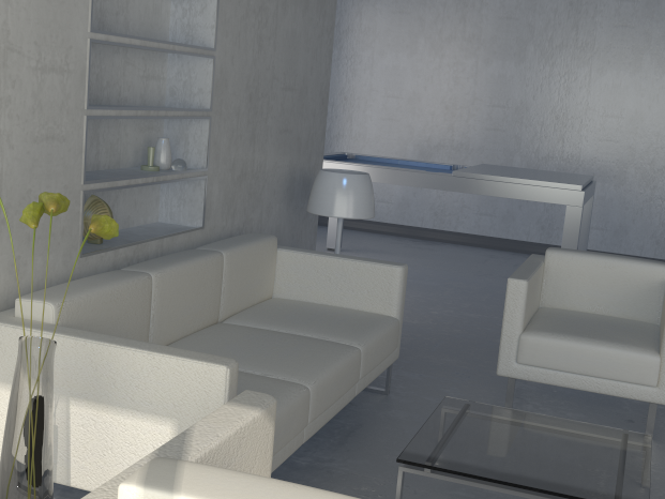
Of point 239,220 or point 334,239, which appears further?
point 334,239

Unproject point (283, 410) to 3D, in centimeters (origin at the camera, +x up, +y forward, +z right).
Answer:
(-49, 288, -15)

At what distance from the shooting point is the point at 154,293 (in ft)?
10.8

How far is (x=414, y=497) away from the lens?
3199mm

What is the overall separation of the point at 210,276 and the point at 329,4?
2160 mm

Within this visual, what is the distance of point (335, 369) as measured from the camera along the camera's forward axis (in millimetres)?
3350

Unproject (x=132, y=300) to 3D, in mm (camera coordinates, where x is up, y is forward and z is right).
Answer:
(-168, 3130, -660)

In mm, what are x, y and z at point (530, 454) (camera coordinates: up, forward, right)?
(-682, 3160, 659)

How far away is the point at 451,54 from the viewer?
873cm

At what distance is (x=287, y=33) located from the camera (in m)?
4.71

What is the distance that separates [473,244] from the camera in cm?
888

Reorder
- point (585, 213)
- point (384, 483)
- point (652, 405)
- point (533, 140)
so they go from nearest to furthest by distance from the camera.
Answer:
point (384, 483) < point (652, 405) < point (585, 213) < point (533, 140)

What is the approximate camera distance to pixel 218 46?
401 centimetres

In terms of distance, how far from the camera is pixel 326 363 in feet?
11.0

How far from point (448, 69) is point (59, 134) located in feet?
20.3

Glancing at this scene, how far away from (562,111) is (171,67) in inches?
206

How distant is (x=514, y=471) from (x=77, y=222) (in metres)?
1.65

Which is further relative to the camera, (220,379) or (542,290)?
(542,290)

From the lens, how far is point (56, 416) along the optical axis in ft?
8.77

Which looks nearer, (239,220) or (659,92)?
(239,220)

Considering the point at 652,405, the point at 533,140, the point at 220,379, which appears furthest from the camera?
the point at 533,140

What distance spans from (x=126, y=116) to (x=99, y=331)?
0.85 m

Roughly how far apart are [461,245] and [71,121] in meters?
6.15
